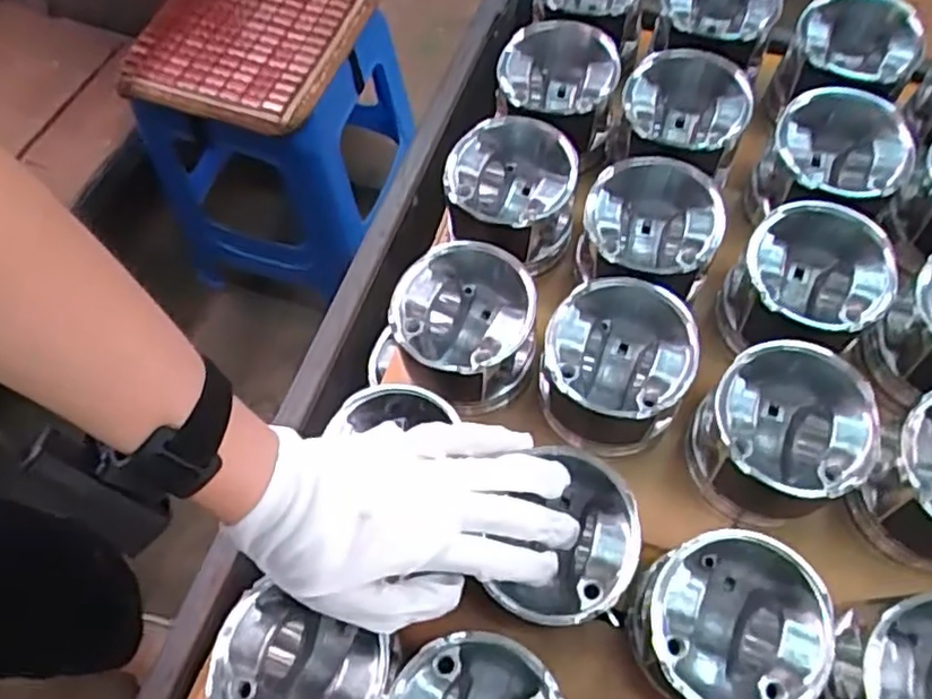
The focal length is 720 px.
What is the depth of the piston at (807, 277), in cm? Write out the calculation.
Endpoints: (722, 284), (898, 283)
Real span ≈ 11.8 cm
Apparent span = √((898 - 722)² + (284 - 283)²) = 176 px
Distance from the camera = focal length × real span / apparent span = 720 × 11.8 / 176 = 48.3 cm
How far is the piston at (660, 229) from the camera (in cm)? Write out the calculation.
Endpoints: (583, 206), (723, 237)
Real span ≈ 10.2 cm
Apparent span = √((723 - 583)² + (237 - 206)²) = 143 px
Distance from the camera = focal length × real span / apparent span = 720 × 10.2 / 143 = 51.4 cm
